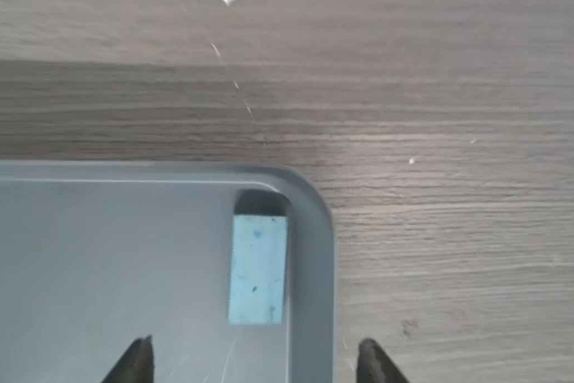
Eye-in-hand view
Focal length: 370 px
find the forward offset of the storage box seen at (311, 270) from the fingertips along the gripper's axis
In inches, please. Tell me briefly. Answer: About 3 in, forward only.
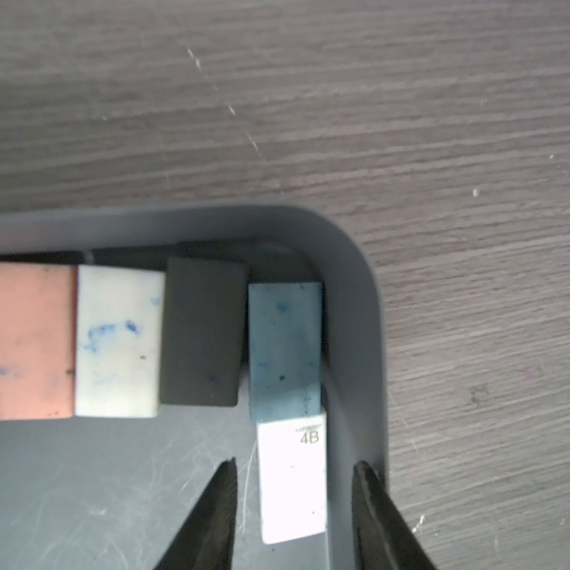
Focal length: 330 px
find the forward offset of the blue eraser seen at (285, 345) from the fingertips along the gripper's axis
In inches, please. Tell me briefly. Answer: About 1 in, forward only.
